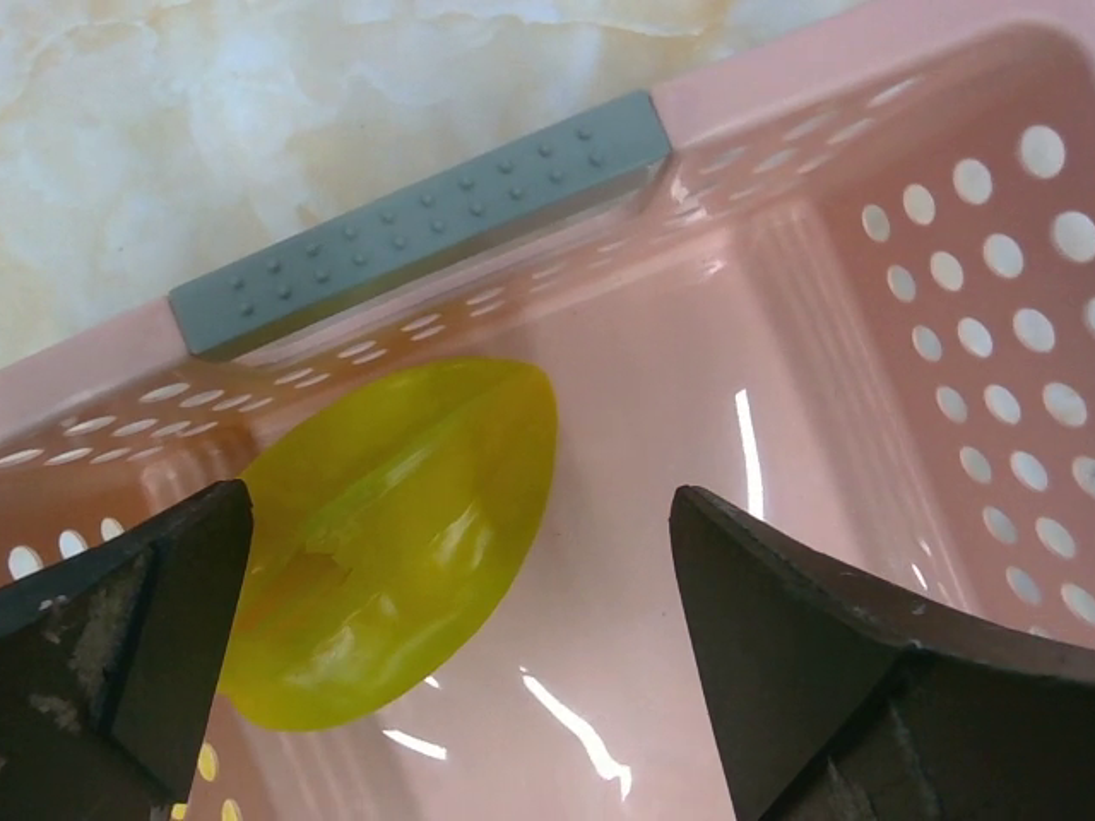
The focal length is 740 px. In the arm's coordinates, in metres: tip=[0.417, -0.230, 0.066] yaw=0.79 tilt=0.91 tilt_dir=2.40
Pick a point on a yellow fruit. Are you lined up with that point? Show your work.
Yellow fruit: at (402, 532)
Spot straight below the gripper: (455, 506)
Error right in the image ≈ -0.010 m
Error up in the image ≈ -0.004 m
Image right, in the arm's axes = (cos(yaw), sin(yaw)) = (cos(0.79), sin(0.79)) = (0.704, 0.710)
Image up, in the arm's axes = (-sin(yaw), cos(yaw)) = (-0.710, 0.704)
Move = error right · image right + error up · image up = -0.010 · (0.704, 0.710) + (-0.004) · (-0.710, 0.704) = (-0.004, -0.010) m
New position = tip + move = (0.417, -0.230) + (-0.004, -0.010) = (0.413, -0.240) m
Distance to move = √((-0.004)² + (-0.010)²) = 0.011 m
Lined up (within 0.02 m)? 0.011 < 0.02, so yes
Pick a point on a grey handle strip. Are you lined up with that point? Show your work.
Grey handle strip: at (420, 224)
Spot straight below the gripper: (455, 506)
Error right in the image ≈ -0.003 m
Error up in the image ≈ 0.045 m
Image right, in the arm's axes = (cos(yaw), sin(yaw)) = (cos(0.79), sin(0.79)) = (0.704, 0.710)
Image up, in the arm's axes = (-sin(yaw), cos(yaw)) = (-0.710, 0.704)
Move = error right · image right + error up · image up = -0.003 · (0.704, 0.710) + 0.045 · (-0.710, 0.704) = (-0.034, 0.030) m
New position = tip + move = (0.417, -0.230) + (-0.034, 0.030) = (0.383, -0.200) m
Distance to move = √((-0.034)² + 0.030²) = 0.045 m
Lined up (within 0.02 m)? 0.045 ≥ 0.02, so no
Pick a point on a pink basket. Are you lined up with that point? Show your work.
Pink basket: at (832, 430)
Spot straight below the gripper: (455, 506)
Error right in the image ≈ 0.094 m
Error up in the image ≈ 0.016 m
Image right, in the arm's axes = (cos(yaw), sin(yaw)) = (cos(0.79), sin(0.79)) = (0.704, 0.710)
Image up, in the arm's axes = (-sin(yaw), cos(yaw)) = (-0.710, 0.704)
Move = error right · image right + error up · image up = 0.094 · (0.704, 0.710) + 0.016 · (-0.710, 0.704) = (0.055, 0.078) m
New position = tip + move = (0.417, -0.230) + (0.055, 0.078) = (0.472, -0.152) m
Distance to move = √(0.055² + 0.078²) = 0.095 m
Lined up (within 0.02 m)? 0.095 ≥ 0.02, so no
